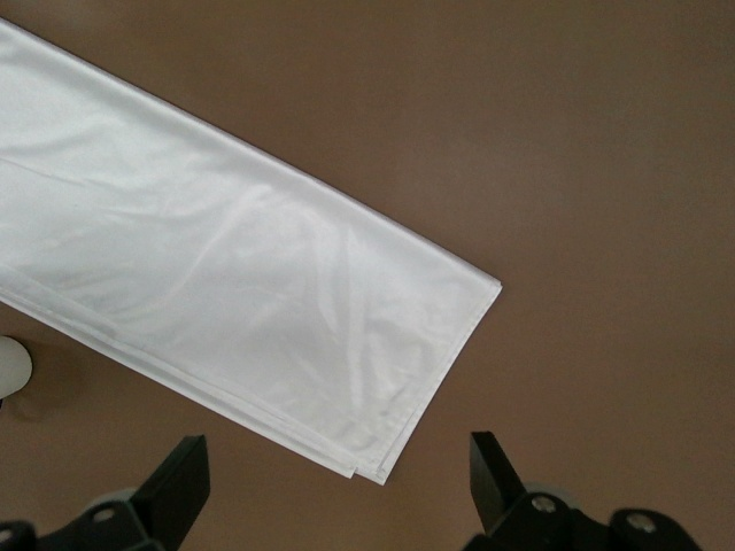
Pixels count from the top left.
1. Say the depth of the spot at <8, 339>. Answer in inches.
~25.2 inches
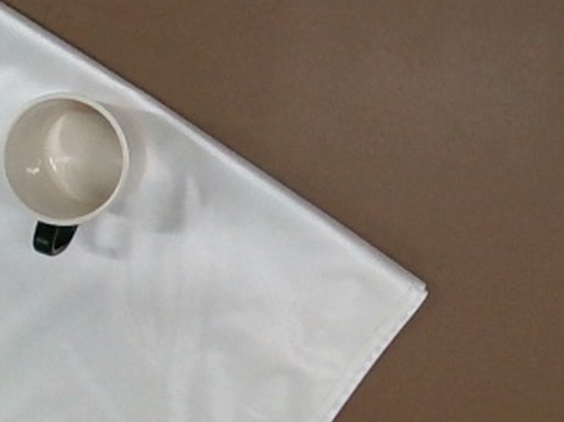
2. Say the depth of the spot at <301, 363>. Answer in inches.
~24.2 inches
